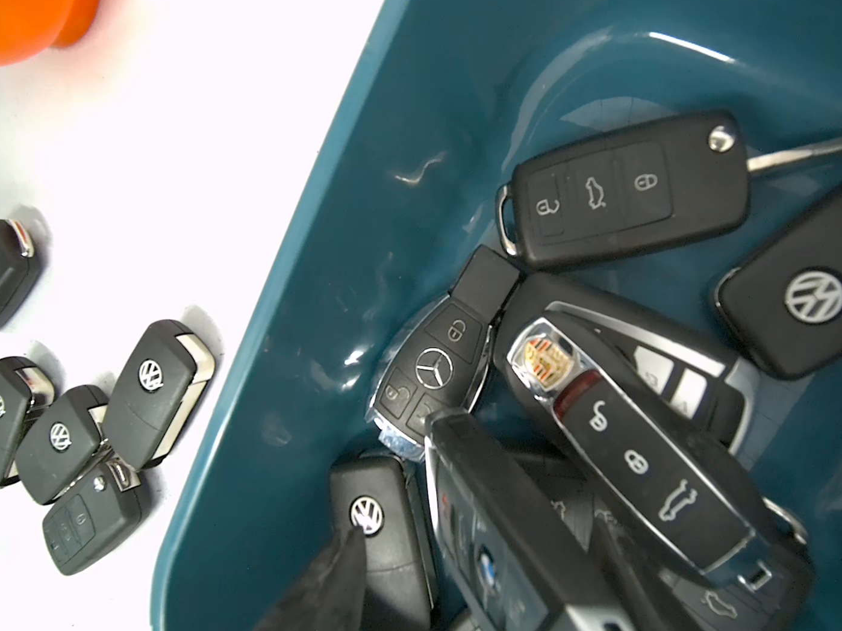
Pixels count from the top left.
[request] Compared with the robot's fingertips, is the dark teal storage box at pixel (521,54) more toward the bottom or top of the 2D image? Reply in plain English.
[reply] The dark teal storage box at pixel (521,54) is closer to the top edge than the robot's fingertips.
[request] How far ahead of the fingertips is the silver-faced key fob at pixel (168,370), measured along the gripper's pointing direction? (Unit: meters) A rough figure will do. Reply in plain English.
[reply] The approach depth from the fingertips to the silver-faced key fob at pixel (168,370) is about 0.08 meters.
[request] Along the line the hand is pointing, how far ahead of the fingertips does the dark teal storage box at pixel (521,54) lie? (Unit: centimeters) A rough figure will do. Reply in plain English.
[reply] The forward distance from the fingertips along the gripper's pointing direction to the dark teal storage box at pixel (521,54) is 8 centimeters.
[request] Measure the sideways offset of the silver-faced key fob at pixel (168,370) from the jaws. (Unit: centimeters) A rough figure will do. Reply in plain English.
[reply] The side offset from the fingertips to the silver-faced key fob at pixel (168,370) works out to 13 centimeters left.
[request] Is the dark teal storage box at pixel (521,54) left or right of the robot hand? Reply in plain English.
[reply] Compared with the jaws, the dark teal storage box at pixel (521,54) is off to the right.
